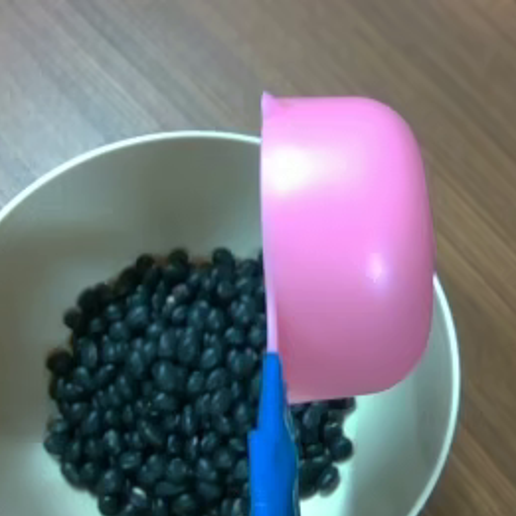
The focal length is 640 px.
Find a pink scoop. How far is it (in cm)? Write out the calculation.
Location: (344, 210)
Edge pixels: (265, 249), (431, 238)
Size in the image = sqrt((431 - 265)^2 + (249 - 238)^2) = 166 px
Actual size ≈ 3.3 cm
Depth = focal length * actual size / size in the image = 640 * 3.3 / 166 = 12.7 cm
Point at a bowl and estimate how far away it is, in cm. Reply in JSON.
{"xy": [157, 194], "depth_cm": 25.0}
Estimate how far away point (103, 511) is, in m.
0.24
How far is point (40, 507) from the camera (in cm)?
21.6
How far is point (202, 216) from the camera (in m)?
0.26
